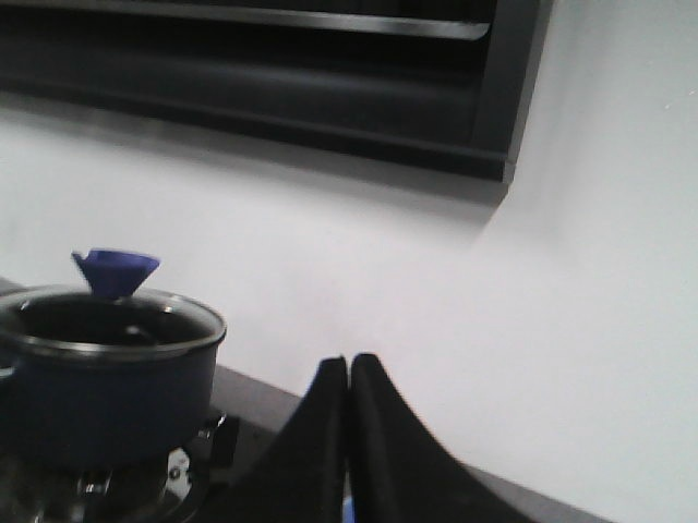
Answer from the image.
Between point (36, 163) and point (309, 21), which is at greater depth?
point (36, 163)
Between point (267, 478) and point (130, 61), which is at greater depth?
point (130, 61)
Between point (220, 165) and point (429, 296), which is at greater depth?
point (220, 165)
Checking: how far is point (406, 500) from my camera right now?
6.4 centimeters
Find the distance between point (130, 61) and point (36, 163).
27.6 centimeters
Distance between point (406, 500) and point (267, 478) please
1.8 centimeters
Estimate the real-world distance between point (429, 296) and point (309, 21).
31.1 centimeters
